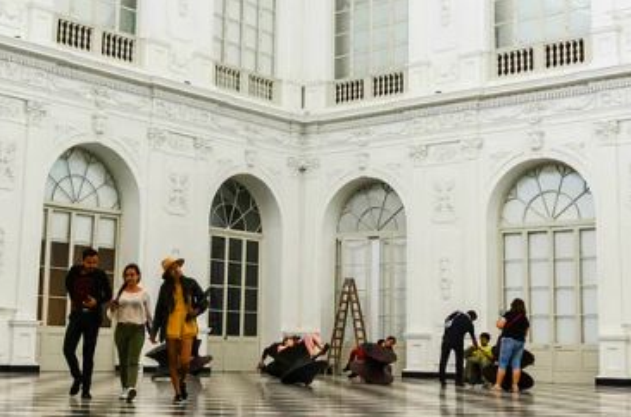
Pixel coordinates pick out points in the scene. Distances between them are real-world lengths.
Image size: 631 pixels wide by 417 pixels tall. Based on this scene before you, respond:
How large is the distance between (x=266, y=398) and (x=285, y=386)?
3.20 metres

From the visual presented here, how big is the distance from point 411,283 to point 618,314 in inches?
154

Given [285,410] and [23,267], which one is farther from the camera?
[23,267]

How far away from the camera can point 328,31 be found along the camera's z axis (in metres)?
22.2

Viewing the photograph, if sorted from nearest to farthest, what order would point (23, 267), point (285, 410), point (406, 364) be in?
point (285, 410)
point (23, 267)
point (406, 364)

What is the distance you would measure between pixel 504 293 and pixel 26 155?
8370mm

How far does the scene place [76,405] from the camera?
9.53 m

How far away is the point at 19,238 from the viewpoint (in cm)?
1691

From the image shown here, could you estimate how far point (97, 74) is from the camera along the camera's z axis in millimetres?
18185

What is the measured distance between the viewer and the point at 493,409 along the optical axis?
10663mm

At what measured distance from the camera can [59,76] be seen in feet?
57.9

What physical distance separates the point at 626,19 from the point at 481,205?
3944mm

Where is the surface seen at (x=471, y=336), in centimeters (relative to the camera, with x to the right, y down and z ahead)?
(244, 200, 1757)

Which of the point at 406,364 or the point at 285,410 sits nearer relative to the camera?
the point at 285,410

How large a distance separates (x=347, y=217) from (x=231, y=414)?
13048mm

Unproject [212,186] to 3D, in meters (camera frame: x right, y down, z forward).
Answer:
(-1.85, -0.39, 20.06)

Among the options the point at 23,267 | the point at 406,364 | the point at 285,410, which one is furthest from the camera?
the point at 406,364

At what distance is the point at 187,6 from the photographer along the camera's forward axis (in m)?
19.9

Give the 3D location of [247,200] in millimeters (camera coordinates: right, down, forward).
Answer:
(-1322, -154, 21587)

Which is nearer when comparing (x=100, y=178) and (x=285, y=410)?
(x=285, y=410)

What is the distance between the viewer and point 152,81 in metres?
18.9

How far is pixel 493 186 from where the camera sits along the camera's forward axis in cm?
1919

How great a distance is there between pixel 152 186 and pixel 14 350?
3791mm
